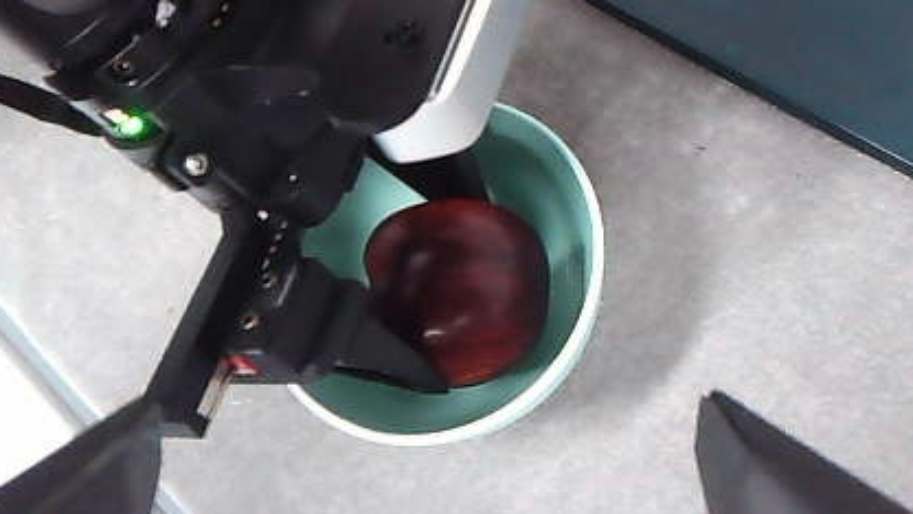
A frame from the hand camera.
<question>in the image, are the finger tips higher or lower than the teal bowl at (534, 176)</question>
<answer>Lower.</answer>
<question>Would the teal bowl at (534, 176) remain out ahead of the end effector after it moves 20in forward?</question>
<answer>No.</answer>
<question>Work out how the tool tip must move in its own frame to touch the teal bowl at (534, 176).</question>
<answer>Right 38mm, then down 51mm, then forward 227mm.</answer>
